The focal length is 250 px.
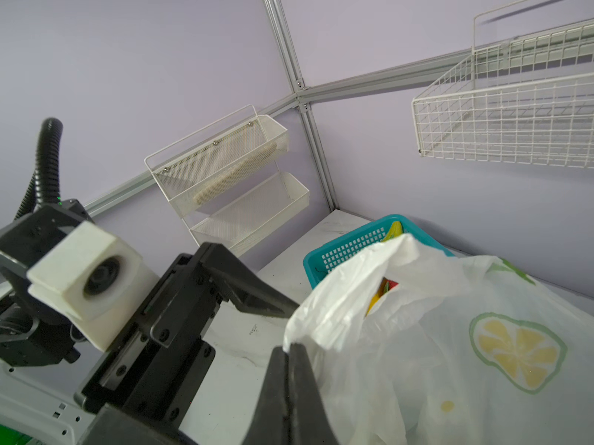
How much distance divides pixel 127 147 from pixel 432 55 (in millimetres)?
663

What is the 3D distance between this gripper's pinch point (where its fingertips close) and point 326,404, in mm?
34

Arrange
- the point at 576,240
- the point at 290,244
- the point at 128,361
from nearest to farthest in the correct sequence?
the point at 128,361, the point at 576,240, the point at 290,244

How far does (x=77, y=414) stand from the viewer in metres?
0.372

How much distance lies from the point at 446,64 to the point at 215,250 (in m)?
0.464

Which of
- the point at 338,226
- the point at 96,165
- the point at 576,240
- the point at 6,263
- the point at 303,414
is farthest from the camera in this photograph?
the point at 338,226

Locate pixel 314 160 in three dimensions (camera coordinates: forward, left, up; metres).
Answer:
(0.877, -0.060, 0.205)

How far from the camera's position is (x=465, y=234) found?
0.586 meters

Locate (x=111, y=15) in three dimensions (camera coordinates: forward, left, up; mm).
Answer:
(497, 392, 410)

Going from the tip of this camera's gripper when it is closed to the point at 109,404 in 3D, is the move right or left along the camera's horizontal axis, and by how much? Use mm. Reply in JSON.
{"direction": "left", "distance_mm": 97}

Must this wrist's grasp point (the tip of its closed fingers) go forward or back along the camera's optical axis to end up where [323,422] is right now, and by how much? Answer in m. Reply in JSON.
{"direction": "back", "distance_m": 0.034}

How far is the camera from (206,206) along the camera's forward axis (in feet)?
2.302

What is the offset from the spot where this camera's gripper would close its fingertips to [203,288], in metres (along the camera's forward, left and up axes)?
(0.094, 0.067, 0.001)

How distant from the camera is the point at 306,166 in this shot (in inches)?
34.15

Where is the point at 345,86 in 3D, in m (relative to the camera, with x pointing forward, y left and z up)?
(0.601, -0.115, 0.308)

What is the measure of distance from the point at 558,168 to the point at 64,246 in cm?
58.8

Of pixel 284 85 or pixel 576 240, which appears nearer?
pixel 576 240

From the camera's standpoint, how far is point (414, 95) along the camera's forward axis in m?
0.512

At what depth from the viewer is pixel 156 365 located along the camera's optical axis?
0.168 meters

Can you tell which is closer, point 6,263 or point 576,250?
point 6,263

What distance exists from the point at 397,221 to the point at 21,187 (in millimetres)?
815

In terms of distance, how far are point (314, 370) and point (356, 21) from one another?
24.69 inches

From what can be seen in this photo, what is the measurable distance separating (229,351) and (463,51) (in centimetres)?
72.7

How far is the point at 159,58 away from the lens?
0.561 m

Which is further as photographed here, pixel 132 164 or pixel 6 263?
pixel 132 164

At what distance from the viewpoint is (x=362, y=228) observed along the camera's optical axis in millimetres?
619

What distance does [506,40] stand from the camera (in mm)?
347
